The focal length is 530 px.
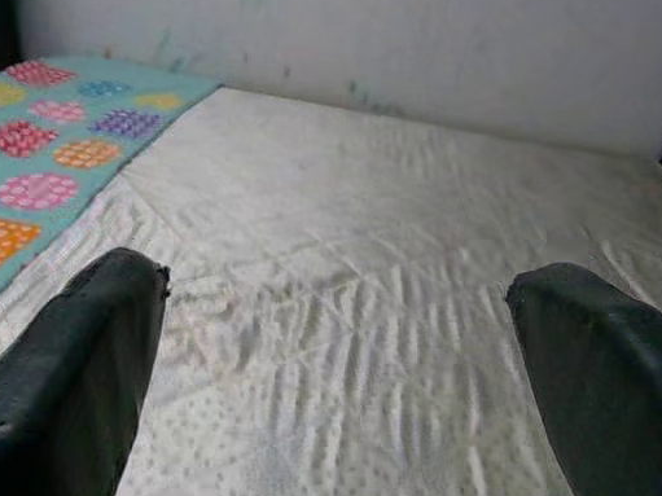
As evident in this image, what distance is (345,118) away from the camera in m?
1.381

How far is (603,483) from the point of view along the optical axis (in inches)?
3.06

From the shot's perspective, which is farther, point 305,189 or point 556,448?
point 305,189

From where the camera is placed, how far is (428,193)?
1.077 m

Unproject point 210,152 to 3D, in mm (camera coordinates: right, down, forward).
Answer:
(-250, -199, 1085)

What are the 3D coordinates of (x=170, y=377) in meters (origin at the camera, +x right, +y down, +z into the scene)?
(-0.177, 0.143, 0.571)

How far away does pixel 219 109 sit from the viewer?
1295 mm

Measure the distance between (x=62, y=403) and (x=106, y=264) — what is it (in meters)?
0.030

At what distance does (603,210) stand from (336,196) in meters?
0.576

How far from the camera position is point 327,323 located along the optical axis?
0.689 m

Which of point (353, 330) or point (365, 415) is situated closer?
point (365, 415)

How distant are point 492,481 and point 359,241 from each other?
0.437 metres

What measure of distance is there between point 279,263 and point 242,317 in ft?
0.448

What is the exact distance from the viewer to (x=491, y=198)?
1.107 m

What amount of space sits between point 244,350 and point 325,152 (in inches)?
25.75

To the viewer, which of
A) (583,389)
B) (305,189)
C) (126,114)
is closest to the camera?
(583,389)

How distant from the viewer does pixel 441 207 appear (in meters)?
1.029

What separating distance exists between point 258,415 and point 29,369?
1.693 feet

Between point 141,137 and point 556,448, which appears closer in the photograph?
point 556,448

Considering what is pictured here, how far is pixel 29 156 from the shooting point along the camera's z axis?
0.946 metres

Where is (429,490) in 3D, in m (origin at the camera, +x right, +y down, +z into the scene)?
(0.094, 0.231, 0.508)

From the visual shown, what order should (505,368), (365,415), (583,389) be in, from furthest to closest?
(505,368)
(365,415)
(583,389)

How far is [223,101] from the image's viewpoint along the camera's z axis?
1353 mm
